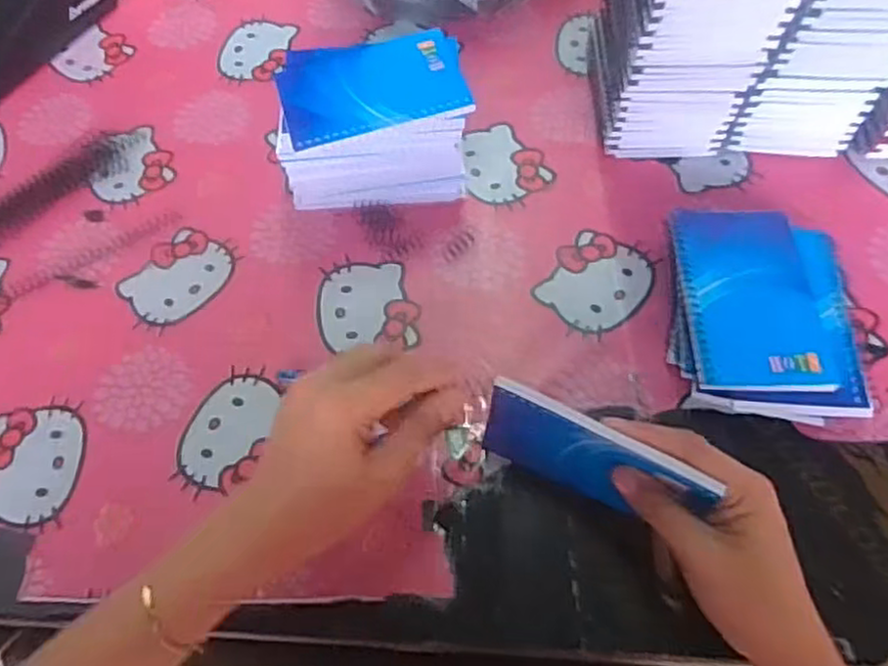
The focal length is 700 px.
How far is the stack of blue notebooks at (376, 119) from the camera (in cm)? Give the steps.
Edge pixels: (279, 109), (475, 109)
Actual size ≈ 15.0 cm
Size in the image = 475 − 279 = 196 px
Distance from the camera = focal length × actual size / size in the image = 700 × 15.0 / 196 = 53.6 cm
